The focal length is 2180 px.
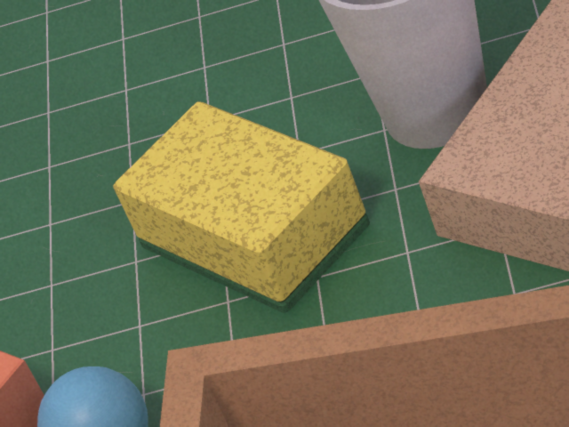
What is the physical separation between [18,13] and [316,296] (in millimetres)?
280

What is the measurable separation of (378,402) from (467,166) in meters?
0.242

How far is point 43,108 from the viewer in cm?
103.0

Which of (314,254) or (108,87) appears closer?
(314,254)

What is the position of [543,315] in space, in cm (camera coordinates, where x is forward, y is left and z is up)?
(61.8, -7.3, -2.9)

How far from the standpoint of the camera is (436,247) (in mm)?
891

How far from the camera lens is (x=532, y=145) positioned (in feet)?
2.847

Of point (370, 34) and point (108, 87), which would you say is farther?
point (108, 87)

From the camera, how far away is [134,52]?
3.413 ft

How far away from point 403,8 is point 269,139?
0.083 metres

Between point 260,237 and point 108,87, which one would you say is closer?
point 260,237

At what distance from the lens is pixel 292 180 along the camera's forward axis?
88.5 centimetres

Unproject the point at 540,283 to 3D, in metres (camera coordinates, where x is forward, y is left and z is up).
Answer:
(0.861, -0.101, -0.027)

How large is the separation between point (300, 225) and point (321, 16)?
0.172 meters

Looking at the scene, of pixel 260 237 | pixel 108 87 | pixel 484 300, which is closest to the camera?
pixel 484 300

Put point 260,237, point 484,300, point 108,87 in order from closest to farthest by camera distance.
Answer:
point 484,300 < point 260,237 < point 108,87

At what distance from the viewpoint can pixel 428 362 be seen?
631 mm

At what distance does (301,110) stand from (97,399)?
0.203 metres

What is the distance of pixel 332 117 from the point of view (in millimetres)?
966

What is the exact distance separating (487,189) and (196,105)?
14.6 cm

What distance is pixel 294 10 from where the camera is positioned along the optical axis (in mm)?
1027

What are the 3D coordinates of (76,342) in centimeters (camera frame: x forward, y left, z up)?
(91.3, 8.7, -5.4)

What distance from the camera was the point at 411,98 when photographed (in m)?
0.909
